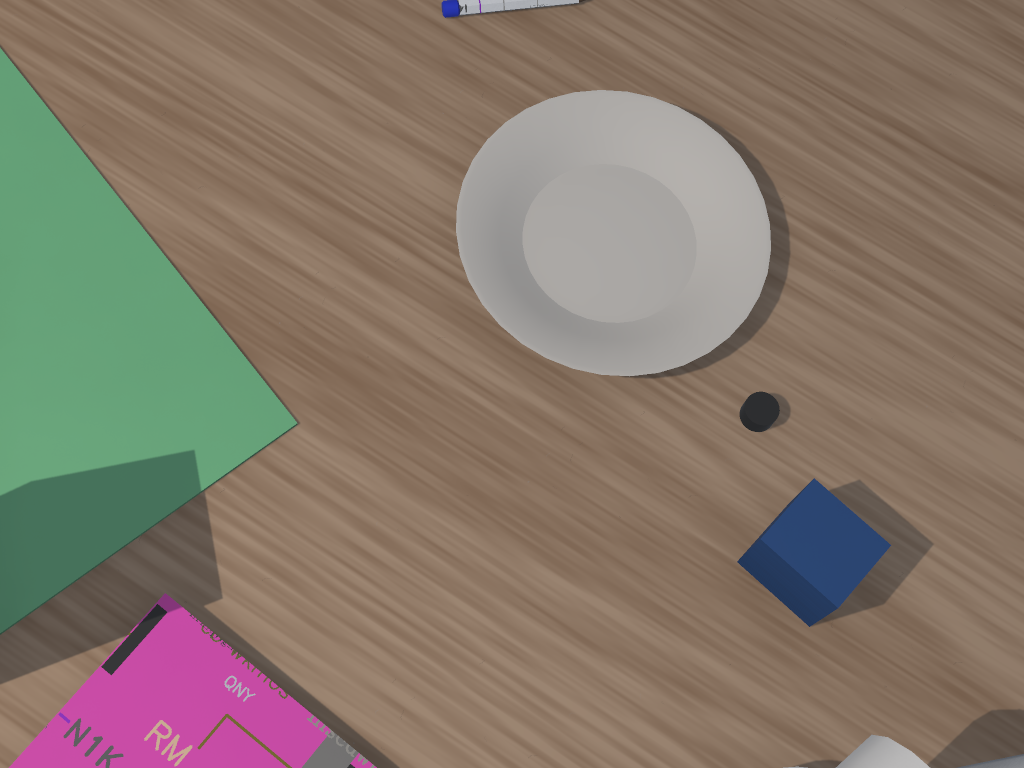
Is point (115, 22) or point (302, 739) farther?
point (115, 22)

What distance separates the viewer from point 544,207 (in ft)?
2.564

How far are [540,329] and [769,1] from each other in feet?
0.880

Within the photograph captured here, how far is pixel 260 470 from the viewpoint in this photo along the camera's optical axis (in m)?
0.719

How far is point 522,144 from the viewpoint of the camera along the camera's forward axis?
0.781 m

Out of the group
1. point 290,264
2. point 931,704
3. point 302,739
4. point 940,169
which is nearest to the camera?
point 302,739

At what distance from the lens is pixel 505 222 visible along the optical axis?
771 mm

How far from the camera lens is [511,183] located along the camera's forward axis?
30.61 inches

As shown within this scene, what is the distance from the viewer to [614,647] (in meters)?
0.703

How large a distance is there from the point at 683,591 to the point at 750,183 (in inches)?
9.09

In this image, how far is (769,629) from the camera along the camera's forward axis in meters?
0.713

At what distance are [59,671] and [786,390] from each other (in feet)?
1.315

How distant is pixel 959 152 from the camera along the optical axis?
82.2 centimetres

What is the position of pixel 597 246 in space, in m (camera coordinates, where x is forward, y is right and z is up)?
(0.776, 0.047, 0.076)

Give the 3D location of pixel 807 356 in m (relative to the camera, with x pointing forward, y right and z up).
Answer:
(0.768, 0.162, 0.015)

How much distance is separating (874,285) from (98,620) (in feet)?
1.485

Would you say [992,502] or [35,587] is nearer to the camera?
[35,587]
